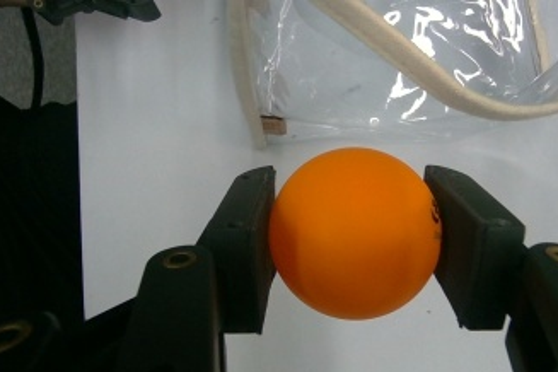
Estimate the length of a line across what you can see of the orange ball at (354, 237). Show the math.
Physical span ≈ 4.4 cm
Edges: (354, 149), (354, 319)
Apparent span = 319 - 149 = 170 px
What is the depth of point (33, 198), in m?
0.428
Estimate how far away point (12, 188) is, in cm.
42.7
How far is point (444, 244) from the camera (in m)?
0.093
